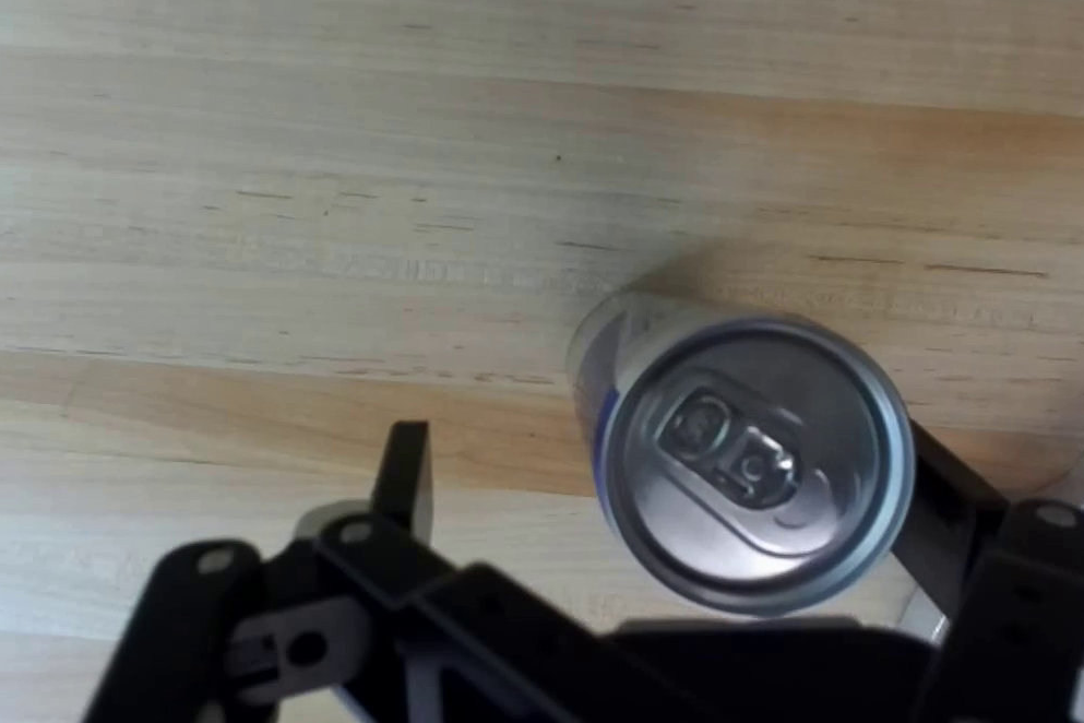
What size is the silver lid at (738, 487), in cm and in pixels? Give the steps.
True span ≈ 5.5 cm
Endpoints: (650, 569), (873, 364)
Span in pixels = √((873 - 650)² + (569 - 364)²) = 303 px
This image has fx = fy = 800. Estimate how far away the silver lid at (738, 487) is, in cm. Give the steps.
Distance from the camera = focal length · true span / span in pixels = 800 · 5.5 / 303 = 14.5 cm
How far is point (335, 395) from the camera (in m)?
0.278
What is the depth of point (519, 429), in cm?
27.7
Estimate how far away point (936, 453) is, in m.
0.141
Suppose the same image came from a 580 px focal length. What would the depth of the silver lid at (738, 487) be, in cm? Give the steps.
Distance from the camera = focal length · true span / span in pixels = 580 · 5.5 / 303 = 10.5 cm
